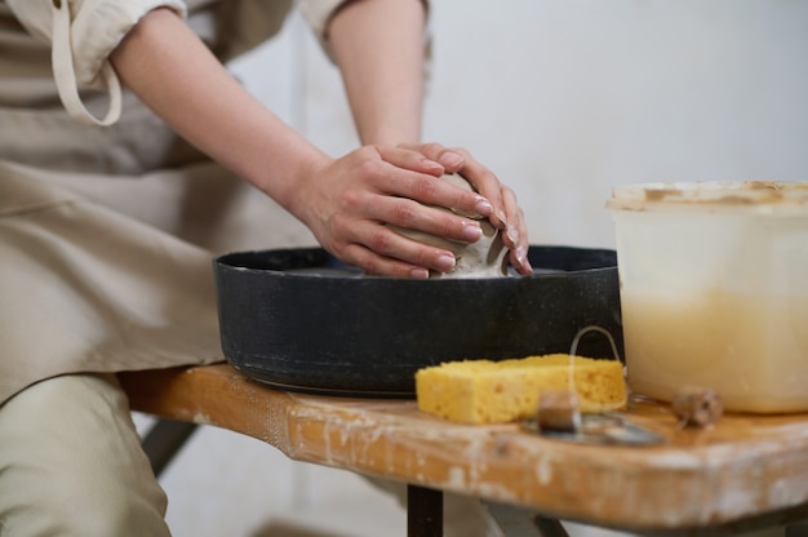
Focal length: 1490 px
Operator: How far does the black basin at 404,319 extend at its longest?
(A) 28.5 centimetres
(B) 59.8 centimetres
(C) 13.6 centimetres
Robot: A
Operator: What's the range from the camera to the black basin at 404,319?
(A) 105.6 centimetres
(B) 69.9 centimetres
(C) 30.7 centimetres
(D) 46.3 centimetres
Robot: A
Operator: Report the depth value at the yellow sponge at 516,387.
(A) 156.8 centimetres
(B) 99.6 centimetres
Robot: B
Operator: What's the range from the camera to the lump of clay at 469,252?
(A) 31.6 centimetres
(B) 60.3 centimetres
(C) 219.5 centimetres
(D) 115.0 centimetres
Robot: D
